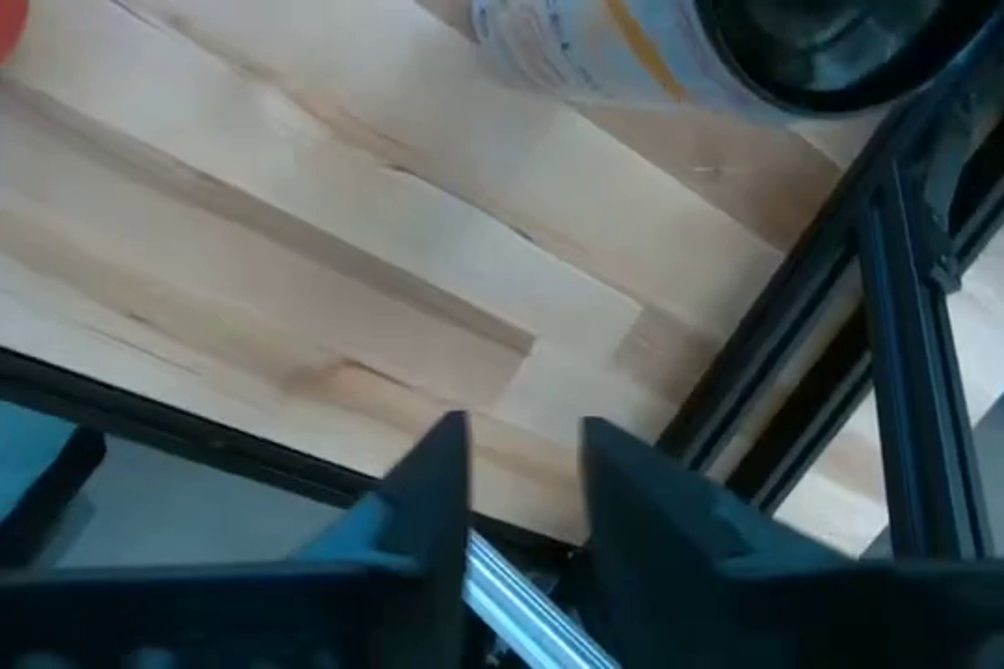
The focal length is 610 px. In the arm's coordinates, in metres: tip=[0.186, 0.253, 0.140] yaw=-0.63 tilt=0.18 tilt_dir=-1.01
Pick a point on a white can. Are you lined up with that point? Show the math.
White can: at (655, 65)
Going straight down, the gripper lands at: (449, 232)
Gap right in the picture ≈ 0.022 m
Gap up in the picture ≈ 0.062 m
Picture right, in the arm's axes = (cos(yaw), sin(yaw)) = (cos(-0.63), sin(-0.63)) = (0.808, -0.589)
Picture up, in the arm's axes = (-sin(yaw), cos(yaw)) = (0.589, 0.808)
Move = gap right × picture right + gap up × picture up = 0.022 × (0.808, -0.589) + 0.062 × (0.589, 0.808) = (0.054, 0.037) m
Goal = tip + move = (0.186, 0.253) + (0.054, 0.037) = (0.240, 0.290) m
Distance to move = √(0.054² + 0.037²) = 0.065 m
Lined up (within 0.02 m)? 0.065 ≥ 0.02, so no
